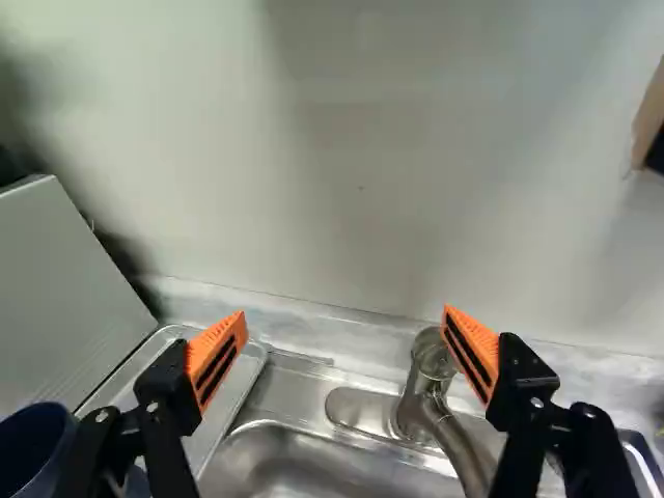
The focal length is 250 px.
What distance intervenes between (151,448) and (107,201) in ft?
1.573

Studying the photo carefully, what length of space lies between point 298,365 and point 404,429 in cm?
19.2

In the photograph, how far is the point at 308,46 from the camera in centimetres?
21.6

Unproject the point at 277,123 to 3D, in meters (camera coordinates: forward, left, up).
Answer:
(0.263, 0.068, 0.144)

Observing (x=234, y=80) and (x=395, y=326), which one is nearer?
(x=234, y=80)

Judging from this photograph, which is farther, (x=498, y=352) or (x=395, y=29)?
(x=395, y=29)

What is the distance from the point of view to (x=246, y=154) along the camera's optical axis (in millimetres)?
291

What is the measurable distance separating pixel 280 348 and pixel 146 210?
1.044ft

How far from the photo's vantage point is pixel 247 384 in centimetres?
39.5

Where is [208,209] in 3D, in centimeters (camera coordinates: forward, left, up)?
(35.8, 19.2, 7.3)

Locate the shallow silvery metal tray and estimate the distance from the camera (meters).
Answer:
(233, 389), 0.388 meters

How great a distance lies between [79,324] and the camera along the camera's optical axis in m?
0.345

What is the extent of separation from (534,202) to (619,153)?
7.0cm

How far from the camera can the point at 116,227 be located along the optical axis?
43.8cm

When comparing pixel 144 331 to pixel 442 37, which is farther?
pixel 144 331

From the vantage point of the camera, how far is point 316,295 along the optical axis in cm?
40.6

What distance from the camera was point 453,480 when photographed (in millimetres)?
305

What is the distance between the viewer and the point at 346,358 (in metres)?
0.429
